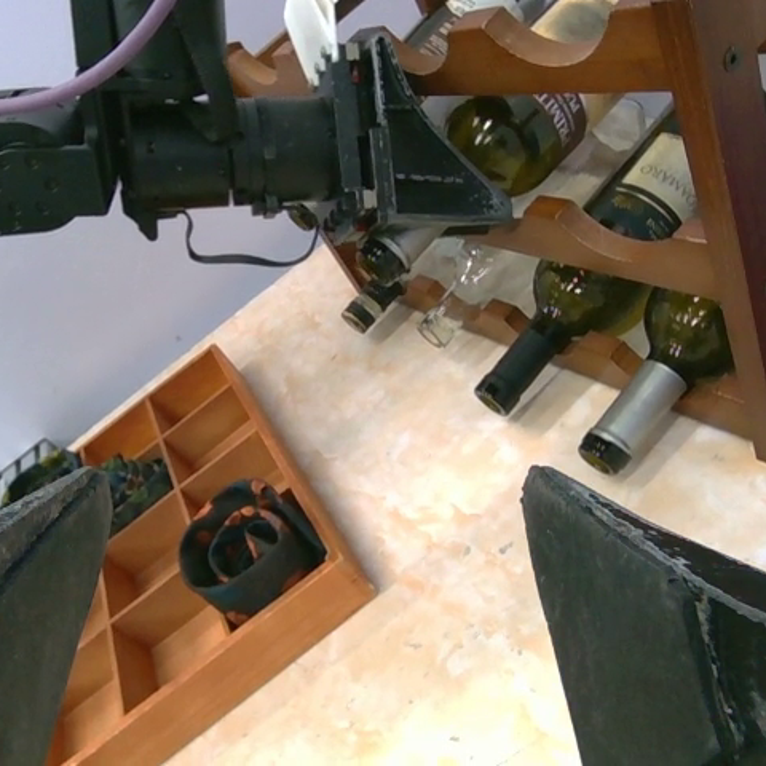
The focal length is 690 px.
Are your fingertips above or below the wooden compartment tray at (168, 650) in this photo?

The fingertips appear above the wooden compartment tray at (168, 650) in the photo.

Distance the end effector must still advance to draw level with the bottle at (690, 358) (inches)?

Something like 7.6 in.

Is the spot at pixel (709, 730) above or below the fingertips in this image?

In the image, the spot at pixel (709, 730) is below the fingertips.

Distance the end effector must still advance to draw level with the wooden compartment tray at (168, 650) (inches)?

Something like 4.0 in.

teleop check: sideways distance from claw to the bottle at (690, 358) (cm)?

Estimate: 21.3 cm right.

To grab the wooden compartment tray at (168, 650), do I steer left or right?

My answer: left.

